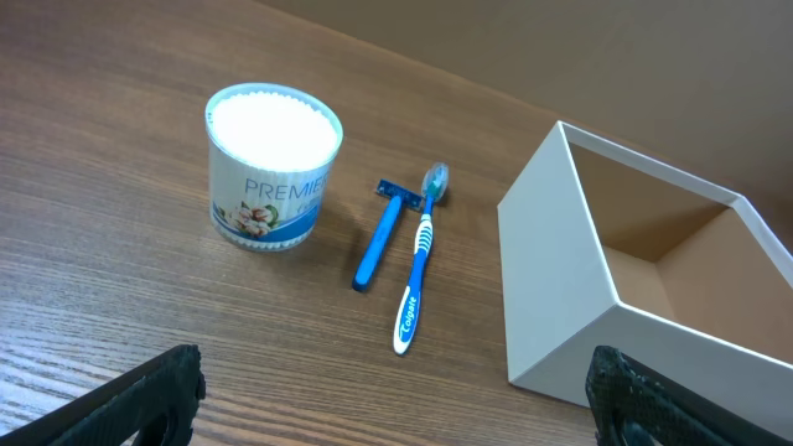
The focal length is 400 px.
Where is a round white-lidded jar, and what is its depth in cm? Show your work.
Location: (274, 129)
Edges: (274, 84), (274, 249)
Size in pixels = 249 − 84 = 165 px
Real size ≈ 10.8 cm
Depth = focal length × real size ÷ size in pixels = 400 × 10.8 ÷ 165 = 26.2 cm
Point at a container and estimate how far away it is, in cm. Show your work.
Location: (265, 202)
Edges: (274, 84), (274, 249)
Size in pixels = 249 − 84 = 165 px
Real size ≈ 10.8 cm
Depth = focal length × real size ÷ size in pixels = 400 × 10.8 ÷ 165 = 26.2 cm
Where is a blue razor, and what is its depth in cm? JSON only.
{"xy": [403, 197], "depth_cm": 35.2}
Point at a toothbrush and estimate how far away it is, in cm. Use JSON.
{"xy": [436, 179], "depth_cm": 36.3}
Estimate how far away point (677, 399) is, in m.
0.067
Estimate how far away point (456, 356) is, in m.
0.269
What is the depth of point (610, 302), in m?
0.201
